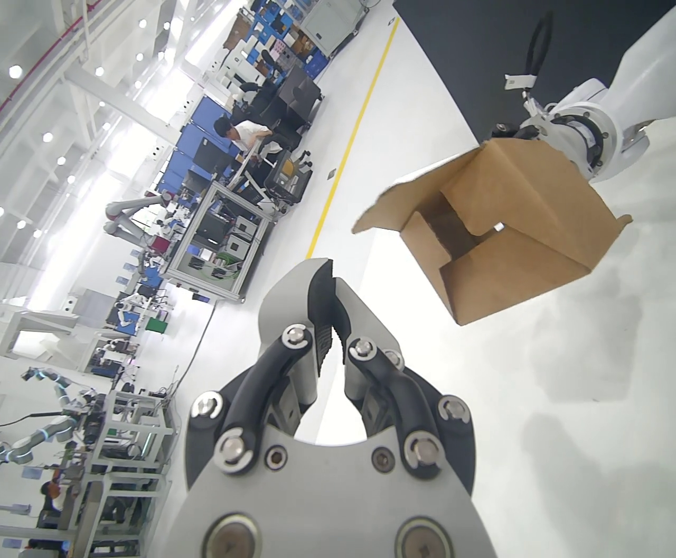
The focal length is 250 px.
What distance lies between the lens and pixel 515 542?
27.6 cm

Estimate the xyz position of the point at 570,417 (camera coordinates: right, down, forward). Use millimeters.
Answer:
(299, 168, 289)

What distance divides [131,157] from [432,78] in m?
8.35

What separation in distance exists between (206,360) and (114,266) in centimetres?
597.5

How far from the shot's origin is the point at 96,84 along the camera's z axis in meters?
5.53

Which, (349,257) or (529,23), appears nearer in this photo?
(529,23)

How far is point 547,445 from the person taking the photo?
29.5 centimetres

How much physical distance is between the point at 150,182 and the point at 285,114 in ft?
17.87

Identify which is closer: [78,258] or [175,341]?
[175,341]

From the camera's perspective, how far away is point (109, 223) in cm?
280.0

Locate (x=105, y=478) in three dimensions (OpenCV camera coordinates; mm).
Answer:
(-2471, 2161, 2517)

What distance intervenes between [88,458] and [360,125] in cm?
464.9

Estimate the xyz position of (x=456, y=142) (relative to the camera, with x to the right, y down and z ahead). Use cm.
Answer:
(79.9, -88.3, 156.0)

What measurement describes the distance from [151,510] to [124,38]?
9.67 m

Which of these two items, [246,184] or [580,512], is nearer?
[580,512]

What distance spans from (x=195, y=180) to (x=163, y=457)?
12.084ft

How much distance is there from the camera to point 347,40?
15.556 feet

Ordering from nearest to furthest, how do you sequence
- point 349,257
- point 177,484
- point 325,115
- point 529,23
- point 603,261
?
point 603,261 → point 529,23 → point 349,257 → point 177,484 → point 325,115

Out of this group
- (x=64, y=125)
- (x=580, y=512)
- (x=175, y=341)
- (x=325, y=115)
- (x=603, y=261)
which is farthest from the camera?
(x=64, y=125)

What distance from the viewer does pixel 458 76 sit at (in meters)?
0.90

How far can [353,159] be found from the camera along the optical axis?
2.48 metres

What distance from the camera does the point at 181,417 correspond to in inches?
123.75

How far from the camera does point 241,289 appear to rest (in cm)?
333.9
